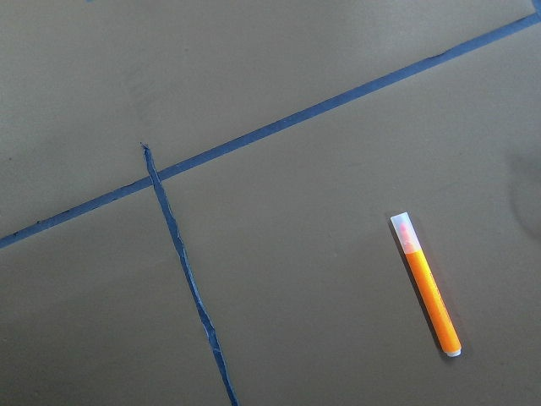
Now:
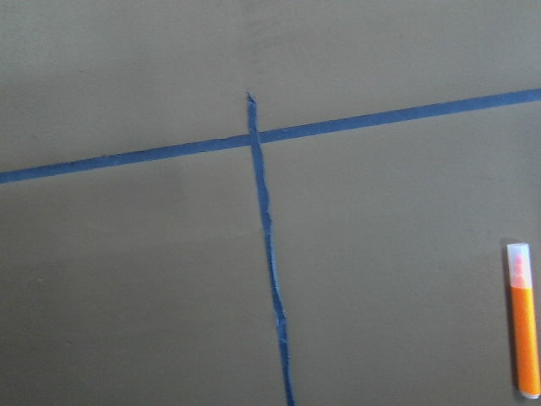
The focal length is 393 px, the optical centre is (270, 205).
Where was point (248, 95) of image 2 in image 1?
[142, 144]
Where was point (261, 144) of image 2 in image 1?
[161, 181]
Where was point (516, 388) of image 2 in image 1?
[440, 350]
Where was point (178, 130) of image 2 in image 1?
[93, 187]
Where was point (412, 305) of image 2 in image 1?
[322, 291]
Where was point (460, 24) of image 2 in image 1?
[298, 44]
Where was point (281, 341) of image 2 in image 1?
[215, 351]
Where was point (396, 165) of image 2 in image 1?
[276, 171]
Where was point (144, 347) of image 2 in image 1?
[99, 383]
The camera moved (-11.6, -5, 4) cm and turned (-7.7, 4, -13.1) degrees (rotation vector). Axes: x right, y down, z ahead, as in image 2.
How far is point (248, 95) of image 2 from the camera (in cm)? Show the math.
Same point in image 1: (142, 144)
Lens distortion: small
Corrected for the turn = (142, 144) rotated by (7.7, -4, 13.1) degrees = (130, 54)
Disparity in x = 130 − 248 = -118 px
Pixels from centre = 130 − 270 = -140 px
Depth = (focal length × move right − pixels from centre × move ahead) / disparity = (393 × (-11.6) − (-140) × 4) / (-118) = (-4558.8 − (-560)) / (-118) = -3998.8 / (-118) = 33.9 cm
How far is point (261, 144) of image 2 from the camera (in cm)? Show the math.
Same point in image 1: (161, 181)
Lens distortion: small
Corrected for the turn = (161, 181) rotated by (7.7, -4, 13.1) degrees = (143, 98)
Disparity in x = 143 − 261 = -118 px
Pixels from centre = 143 − 270 = -127 px
Depth = (focal length × move right − pixels from centre × move ahead) / disparity = (393 × (-11.6) − (-127) × 4) / (-118) = (-4558.8 − (-508)) / (-118) = -4050.8 / (-118) = 34.3 cm
